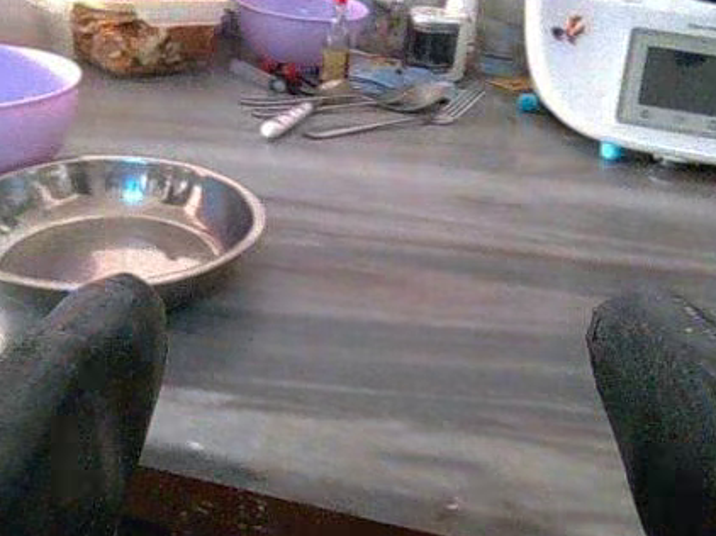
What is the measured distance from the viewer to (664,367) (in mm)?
82

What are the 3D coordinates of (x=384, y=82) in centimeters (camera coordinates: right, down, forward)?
(2.4, -17.9, 65.9)

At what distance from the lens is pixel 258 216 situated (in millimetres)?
307

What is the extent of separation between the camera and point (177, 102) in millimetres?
556

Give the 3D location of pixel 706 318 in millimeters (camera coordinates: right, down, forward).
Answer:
(43, 6, 87)

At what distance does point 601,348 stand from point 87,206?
0.956ft

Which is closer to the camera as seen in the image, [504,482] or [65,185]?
[504,482]

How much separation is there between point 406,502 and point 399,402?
0.140ft

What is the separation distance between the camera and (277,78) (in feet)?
2.010

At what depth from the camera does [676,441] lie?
0.079 m

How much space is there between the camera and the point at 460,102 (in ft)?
2.124

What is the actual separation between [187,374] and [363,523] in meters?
0.084

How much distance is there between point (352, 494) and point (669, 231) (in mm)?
302

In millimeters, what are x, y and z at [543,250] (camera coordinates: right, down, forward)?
(101, -10, 382)

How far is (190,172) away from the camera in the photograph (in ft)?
1.116

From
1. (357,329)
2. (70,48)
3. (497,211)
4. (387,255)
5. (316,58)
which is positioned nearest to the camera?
(357,329)

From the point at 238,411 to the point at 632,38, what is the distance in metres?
0.458

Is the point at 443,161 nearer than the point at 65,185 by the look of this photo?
No

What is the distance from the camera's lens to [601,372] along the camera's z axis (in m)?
0.100

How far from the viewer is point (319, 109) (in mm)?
573

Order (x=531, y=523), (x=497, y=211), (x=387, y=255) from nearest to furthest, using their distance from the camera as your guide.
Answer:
(x=531, y=523), (x=387, y=255), (x=497, y=211)

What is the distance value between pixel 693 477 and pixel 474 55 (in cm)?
74.8
